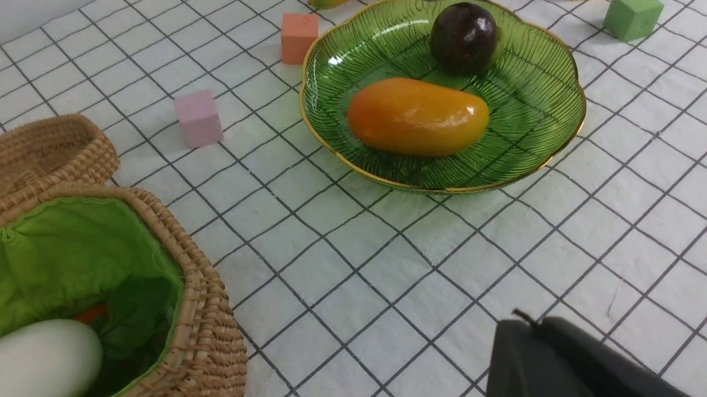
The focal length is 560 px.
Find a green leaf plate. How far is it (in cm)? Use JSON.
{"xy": [372, 49], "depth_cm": 58.5}
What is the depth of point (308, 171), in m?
0.521
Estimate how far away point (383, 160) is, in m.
0.505
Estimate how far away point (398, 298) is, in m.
0.437
